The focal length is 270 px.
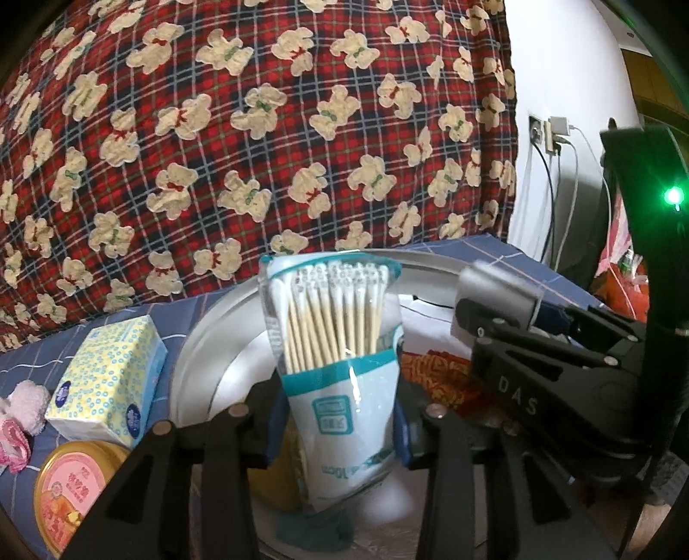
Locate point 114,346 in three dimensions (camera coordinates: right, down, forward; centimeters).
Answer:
(-19.6, 4.6, 16.7)

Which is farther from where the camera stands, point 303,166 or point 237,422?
point 303,166

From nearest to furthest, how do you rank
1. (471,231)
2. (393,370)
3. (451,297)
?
(393,370)
(451,297)
(471,231)

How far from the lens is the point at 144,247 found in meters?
0.287

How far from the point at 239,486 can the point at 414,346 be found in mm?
204

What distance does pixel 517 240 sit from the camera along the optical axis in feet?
1.852

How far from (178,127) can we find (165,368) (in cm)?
28.1

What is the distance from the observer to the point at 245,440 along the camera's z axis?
0.225 feet

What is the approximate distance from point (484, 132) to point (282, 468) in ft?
1.884

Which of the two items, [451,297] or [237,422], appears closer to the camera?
[237,422]

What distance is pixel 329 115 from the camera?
0.994 feet

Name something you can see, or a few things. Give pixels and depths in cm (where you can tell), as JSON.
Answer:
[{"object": "round metal basin", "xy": [207, 345], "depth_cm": 17.9}, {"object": "round pink-lidded tin", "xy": [73, 487]}, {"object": "yellow-blue tissue pack", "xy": [108, 379]}]

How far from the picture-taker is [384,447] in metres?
0.083

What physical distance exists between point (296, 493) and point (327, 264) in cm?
10.7

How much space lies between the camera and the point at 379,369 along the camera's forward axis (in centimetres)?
8.9

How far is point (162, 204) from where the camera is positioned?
10.71 inches

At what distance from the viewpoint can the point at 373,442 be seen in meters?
0.082

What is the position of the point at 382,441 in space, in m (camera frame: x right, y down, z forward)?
(0.016, 0.053, 0.083)
